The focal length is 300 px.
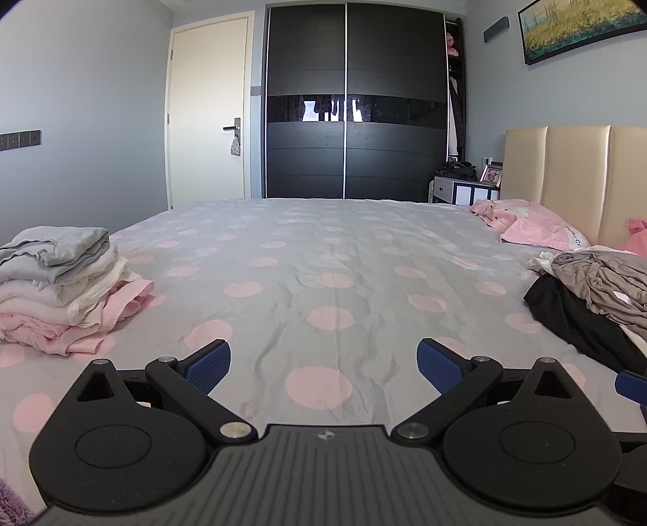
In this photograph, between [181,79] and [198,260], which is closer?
[198,260]

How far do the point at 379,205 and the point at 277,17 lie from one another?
2.160 m

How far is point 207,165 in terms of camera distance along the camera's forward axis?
250.4cm

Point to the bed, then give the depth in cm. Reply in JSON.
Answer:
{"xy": [324, 251], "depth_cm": 77.9}

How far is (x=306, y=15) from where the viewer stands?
200.2 cm

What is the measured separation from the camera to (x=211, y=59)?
2.130m

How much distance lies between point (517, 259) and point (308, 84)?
2.291 meters

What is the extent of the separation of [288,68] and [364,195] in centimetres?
134.0

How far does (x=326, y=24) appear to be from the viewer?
6.645ft

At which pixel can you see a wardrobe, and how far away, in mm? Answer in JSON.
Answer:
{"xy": [356, 101], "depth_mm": 2305}

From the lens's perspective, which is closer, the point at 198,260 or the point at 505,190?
the point at 198,260

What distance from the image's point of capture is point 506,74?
1498 millimetres

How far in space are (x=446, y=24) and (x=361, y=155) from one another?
1649 mm

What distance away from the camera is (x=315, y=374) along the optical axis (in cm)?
33.5

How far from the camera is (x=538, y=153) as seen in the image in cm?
121.5

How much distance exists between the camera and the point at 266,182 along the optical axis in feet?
8.573

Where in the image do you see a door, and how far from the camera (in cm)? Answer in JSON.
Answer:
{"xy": [210, 113], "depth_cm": 232.6}

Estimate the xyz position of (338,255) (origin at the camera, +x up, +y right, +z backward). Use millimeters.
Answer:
(39, 34, -753)

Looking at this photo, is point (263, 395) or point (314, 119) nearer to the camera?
point (263, 395)

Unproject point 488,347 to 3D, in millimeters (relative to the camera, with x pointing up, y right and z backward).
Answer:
(-109, 235, -380)
